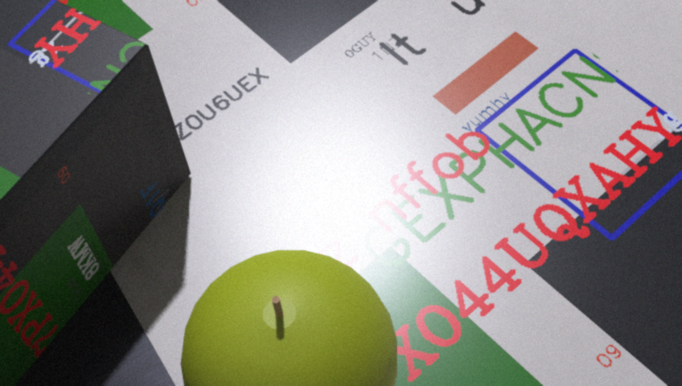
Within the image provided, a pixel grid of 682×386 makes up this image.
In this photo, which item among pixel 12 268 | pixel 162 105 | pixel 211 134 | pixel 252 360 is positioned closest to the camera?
pixel 252 360

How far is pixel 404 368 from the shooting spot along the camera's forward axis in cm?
38.4

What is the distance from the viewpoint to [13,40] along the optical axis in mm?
368

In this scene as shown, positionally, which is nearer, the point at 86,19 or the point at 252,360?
the point at 252,360

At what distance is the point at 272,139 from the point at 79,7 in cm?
12.8

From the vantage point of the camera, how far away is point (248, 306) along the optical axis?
0.33m

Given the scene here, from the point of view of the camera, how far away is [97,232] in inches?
15.38

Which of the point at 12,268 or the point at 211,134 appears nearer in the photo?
the point at 12,268

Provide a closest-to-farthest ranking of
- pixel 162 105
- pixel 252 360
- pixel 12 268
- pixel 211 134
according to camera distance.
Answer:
pixel 252 360 → pixel 12 268 → pixel 162 105 → pixel 211 134

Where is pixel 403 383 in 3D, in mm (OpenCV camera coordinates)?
(23, 72, 381)

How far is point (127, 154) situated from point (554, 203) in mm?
174

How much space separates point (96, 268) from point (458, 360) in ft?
0.48

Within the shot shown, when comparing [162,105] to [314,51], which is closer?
[162,105]

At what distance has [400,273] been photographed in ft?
1.33

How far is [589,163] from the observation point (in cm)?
42.8

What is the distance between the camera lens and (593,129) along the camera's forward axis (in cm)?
43.8

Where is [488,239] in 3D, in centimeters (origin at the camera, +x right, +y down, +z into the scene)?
(6.0, 1.9, 41.2)

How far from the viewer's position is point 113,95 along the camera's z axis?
35.9 centimetres

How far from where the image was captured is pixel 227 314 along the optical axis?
0.33 metres

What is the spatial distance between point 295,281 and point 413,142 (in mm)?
129

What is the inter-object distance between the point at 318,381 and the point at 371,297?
38 millimetres

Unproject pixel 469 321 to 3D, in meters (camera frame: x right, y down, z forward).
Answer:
(0.050, 0.050, 0.393)

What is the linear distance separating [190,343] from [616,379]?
0.523 ft
